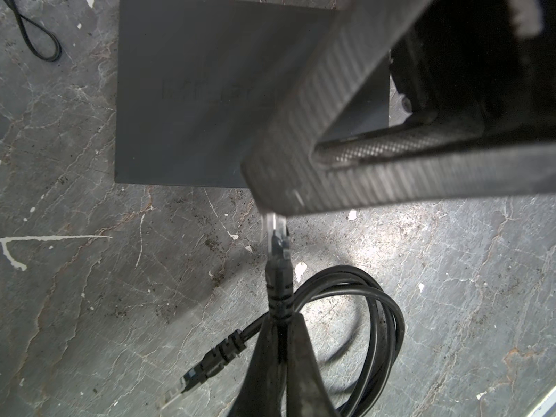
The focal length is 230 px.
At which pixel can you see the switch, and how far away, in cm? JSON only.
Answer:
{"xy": [203, 90], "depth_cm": 13.2}

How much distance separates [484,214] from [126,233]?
0.843 ft

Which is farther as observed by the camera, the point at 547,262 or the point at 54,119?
the point at 547,262

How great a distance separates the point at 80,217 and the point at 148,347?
92mm

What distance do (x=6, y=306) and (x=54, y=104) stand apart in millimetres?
124

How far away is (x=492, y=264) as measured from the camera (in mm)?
175

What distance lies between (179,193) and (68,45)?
114 mm

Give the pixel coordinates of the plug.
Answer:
(275,238)

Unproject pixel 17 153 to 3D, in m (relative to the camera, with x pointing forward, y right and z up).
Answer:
(0.152, -0.167, 0.033)

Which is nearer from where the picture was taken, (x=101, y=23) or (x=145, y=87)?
(x=145, y=87)

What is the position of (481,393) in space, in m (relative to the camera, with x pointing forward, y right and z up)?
(0.179, 0.154, -0.130)

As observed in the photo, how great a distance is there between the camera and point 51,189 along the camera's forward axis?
0.154 meters

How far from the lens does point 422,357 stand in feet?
0.572

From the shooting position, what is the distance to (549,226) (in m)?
0.177

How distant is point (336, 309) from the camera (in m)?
0.169

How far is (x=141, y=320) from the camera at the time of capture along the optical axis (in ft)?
0.528

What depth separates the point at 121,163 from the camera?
0.432 ft

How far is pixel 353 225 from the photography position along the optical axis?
0.167 m

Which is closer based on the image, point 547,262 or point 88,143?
point 88,143
